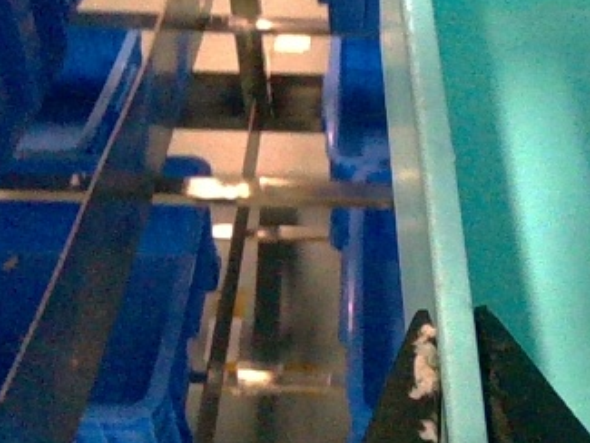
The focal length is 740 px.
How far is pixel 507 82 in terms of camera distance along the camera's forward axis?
203mm

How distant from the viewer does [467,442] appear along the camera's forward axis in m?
0.076

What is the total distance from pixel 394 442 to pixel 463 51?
0.158 metres

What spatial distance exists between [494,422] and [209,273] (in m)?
0.763

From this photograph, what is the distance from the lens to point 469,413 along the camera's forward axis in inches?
3.05

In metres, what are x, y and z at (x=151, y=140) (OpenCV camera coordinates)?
(-0.100, -0.057, 0.527)

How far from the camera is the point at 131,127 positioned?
48.2 centimetres

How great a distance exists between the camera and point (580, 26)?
0.688 ft

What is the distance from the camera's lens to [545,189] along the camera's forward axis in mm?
190

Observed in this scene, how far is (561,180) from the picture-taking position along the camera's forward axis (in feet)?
0.628

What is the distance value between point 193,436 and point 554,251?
0.663m

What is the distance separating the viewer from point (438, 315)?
0.081 m

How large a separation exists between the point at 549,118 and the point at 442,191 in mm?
126

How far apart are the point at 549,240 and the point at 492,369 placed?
11.4 cm

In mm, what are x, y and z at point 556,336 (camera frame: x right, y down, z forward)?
(64, 29, 178)

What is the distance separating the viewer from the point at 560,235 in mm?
187

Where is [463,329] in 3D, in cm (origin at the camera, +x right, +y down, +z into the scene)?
(1.8, 1.2, 8.0)

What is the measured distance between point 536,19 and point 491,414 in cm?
16.5
